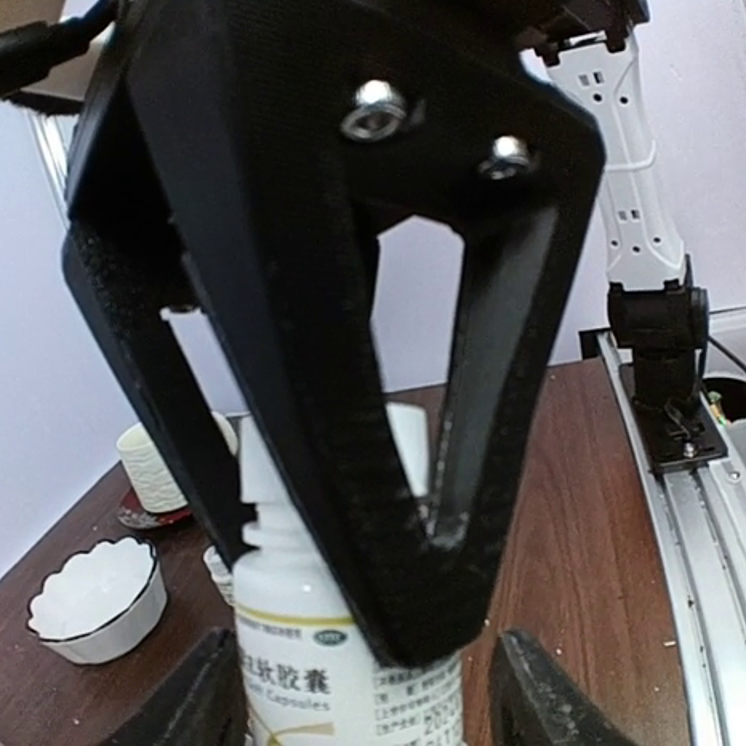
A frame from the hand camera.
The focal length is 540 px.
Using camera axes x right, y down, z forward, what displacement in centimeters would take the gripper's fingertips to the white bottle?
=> -0.7, -1.4, -3.3
